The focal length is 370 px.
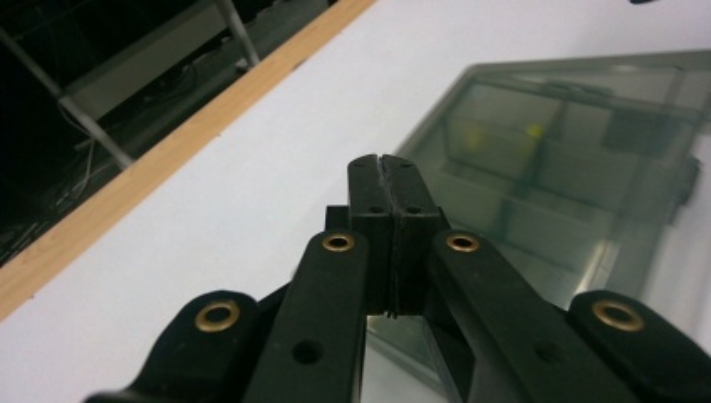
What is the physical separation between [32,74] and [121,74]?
0.942ft

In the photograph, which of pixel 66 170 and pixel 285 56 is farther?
pixel 66 170

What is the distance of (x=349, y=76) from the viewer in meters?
0.38

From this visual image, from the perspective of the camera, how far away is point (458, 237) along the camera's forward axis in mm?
80

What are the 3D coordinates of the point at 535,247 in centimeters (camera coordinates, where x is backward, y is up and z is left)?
(-20.2, -2.6, -10.1)

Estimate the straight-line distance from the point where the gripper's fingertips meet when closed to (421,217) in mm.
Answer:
28

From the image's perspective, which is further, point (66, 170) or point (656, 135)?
point (66, 170)

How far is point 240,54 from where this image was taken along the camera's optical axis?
6.671 feet

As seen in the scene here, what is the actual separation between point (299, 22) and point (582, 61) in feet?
7.04

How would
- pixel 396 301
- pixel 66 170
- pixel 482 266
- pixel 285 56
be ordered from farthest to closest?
pixel 66 170 → pixel 285 56 → pixel 396 301 → pixel 482 266

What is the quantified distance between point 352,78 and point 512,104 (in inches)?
7.24

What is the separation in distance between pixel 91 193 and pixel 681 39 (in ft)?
6.06

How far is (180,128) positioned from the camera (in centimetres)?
43.0

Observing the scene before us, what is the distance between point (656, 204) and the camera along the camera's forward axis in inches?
6.57

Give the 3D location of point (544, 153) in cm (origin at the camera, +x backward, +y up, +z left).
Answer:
(-21.0, 2.8, -10.9)

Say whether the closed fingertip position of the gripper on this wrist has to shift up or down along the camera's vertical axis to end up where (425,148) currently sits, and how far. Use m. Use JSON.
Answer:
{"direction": "up", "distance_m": 0.036}

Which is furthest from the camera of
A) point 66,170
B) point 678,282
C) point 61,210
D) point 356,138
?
point 66,170

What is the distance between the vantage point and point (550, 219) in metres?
0.18

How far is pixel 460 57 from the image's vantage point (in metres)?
0.35

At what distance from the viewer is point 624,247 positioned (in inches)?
6.63

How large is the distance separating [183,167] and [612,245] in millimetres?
340

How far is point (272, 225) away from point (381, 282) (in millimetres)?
196

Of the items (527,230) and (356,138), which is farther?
(356,138)

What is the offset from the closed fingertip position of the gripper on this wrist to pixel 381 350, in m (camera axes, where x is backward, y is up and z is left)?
(-0.085, -0.078, -0.004)

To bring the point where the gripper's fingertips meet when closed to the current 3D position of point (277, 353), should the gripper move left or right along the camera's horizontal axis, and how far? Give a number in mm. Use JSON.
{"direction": "left", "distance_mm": 21}

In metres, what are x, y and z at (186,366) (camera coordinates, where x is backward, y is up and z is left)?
(-0.051, -0.023, 0.024)

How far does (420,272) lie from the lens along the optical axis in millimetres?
88
